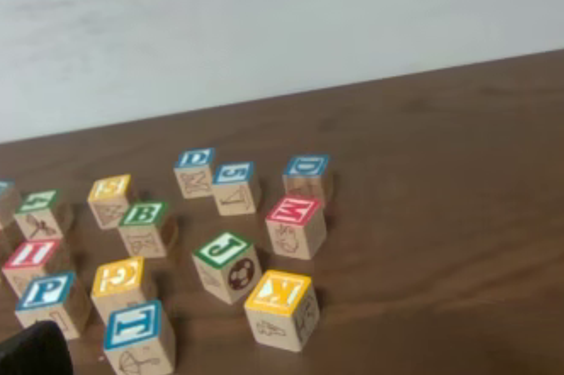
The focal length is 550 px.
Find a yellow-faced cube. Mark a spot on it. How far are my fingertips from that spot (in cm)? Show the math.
Where the fingertips would meet: pixel (335, 367), depth ≈ 9.5 cm
Yellow-faced cube: pixel (124, 285), depth ≈ 33.3 cm
Ahead = object depth - fingertip depth = 33.3 - 9.5 = 23.8 cm
Right of the fingertips ≈ -12.8 cm
Down from the fingertips ≈ 3.8 cm
Distance = √(ahead² + right² + down²) = √(23.8² + (-12.8)² + 3.8²) = 27.3 cm
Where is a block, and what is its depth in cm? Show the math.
Position in the image: (282, 304)
Opposite edges: (247, 301), (318, 318)
Apparent size = √((318 - 247)² + (318 - 301)²) = 73 px
Real size ≈ 4.2 cm
Depth = focal length × real size / apparent size = 550 × 4.2 / 73 = 31.6 cm
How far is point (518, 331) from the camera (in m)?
0.297
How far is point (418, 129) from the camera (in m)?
0.506
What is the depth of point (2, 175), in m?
0.557
